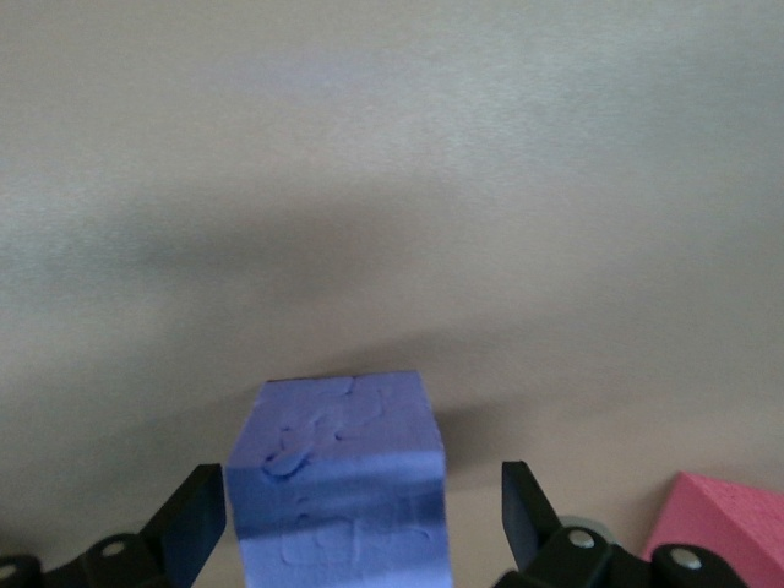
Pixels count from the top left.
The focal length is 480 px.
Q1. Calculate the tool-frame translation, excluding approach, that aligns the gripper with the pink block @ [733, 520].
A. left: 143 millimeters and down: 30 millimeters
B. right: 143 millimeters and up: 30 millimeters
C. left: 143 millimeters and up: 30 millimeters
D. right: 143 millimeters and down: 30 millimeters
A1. D

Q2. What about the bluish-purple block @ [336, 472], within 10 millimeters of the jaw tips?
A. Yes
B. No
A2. B

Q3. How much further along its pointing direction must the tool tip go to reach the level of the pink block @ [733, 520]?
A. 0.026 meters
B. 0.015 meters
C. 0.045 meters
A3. B

